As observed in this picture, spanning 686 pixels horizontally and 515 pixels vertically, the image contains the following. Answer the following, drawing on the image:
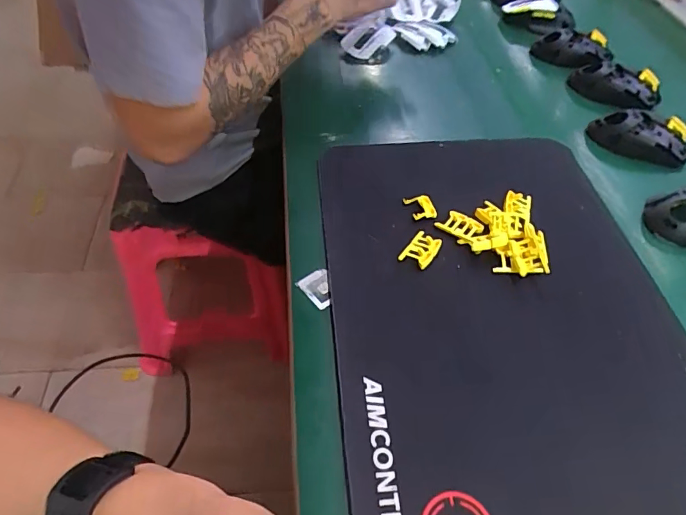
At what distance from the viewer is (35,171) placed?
149.9cm

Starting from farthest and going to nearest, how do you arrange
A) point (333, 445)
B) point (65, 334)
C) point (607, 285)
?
1. point (65, 334)
2. point (607, 285)
3. point (333, 445)

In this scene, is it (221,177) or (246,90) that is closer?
(246,90)

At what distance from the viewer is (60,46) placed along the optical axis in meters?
0.813

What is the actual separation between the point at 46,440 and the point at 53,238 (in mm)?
1317

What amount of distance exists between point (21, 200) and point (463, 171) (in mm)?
1464

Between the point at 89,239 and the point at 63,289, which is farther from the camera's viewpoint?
the point at 89,239

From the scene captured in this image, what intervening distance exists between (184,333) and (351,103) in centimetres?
59.8

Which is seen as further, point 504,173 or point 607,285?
point 504,173

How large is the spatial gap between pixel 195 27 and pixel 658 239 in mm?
518

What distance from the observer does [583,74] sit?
2.216 feet

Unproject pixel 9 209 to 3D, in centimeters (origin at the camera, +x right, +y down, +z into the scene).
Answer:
(-105.3, -15.3, 144.1)

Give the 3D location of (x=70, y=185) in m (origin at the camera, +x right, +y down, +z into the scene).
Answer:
(-0.883, -0.234, 1.478)

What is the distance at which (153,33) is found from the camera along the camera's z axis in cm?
39.0

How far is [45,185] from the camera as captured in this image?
1.481 meters

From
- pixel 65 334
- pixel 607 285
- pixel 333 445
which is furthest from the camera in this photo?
pixel 65 334

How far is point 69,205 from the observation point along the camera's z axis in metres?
1.450

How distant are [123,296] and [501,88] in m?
1.001

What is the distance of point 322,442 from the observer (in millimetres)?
356

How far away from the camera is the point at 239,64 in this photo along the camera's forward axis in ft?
1.554

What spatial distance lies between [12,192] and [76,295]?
594 millimetres

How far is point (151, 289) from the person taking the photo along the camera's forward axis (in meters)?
0.899

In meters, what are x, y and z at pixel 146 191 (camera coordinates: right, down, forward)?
(-0.341, -0.115, 0.795)
